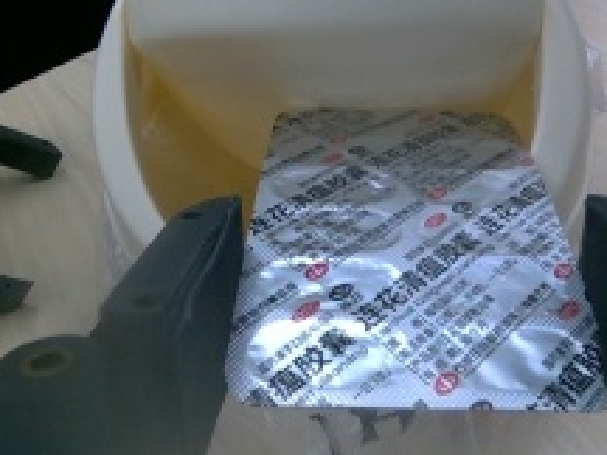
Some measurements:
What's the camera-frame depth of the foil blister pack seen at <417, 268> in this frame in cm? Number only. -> 9
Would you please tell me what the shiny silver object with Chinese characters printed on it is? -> It is a foil blister pack of capsules.
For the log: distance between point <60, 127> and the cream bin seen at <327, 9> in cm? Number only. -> 34
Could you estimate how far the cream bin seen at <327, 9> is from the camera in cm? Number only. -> 12
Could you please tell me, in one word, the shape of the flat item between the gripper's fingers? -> Rectangular
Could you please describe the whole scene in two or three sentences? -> A dark gripper is around a silver foil blister pack printed with Chinese characters and small red marks. Behind the pack is a cream-coloured container with a yellowish interior, standing on a light wood-look surface. A couple of dark objects are partly visible at the left edge.
